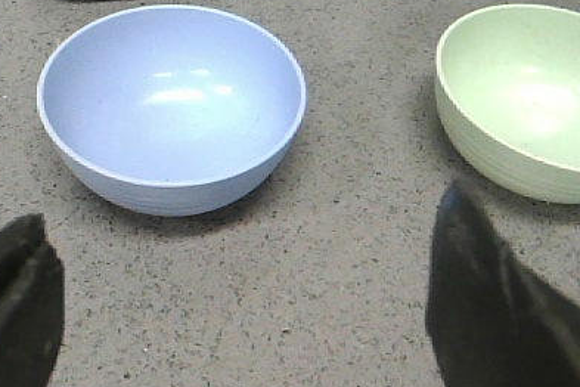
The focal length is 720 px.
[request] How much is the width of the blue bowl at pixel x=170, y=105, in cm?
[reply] The blue bowl at pixel x=170, y=105: about 13 cm.
